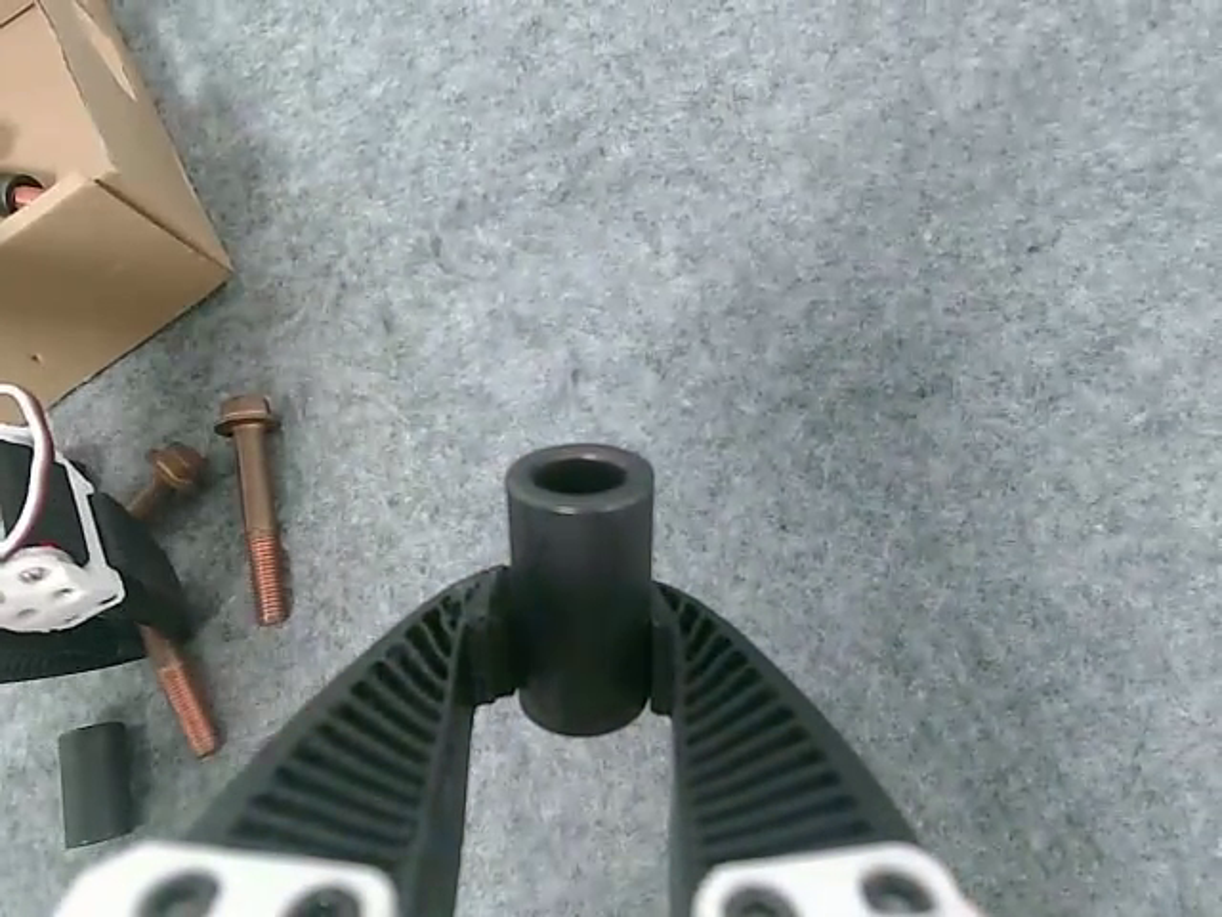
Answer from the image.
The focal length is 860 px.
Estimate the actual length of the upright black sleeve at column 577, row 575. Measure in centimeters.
4.3 cm, roughly.
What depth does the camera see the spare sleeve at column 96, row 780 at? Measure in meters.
About 0.261 m.
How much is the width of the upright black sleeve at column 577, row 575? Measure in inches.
About 0.8 in across.
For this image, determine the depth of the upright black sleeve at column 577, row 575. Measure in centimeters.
11.5 cm, roughly.
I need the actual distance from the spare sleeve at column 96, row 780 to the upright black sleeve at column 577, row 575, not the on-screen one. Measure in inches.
About 8.9 in apart.
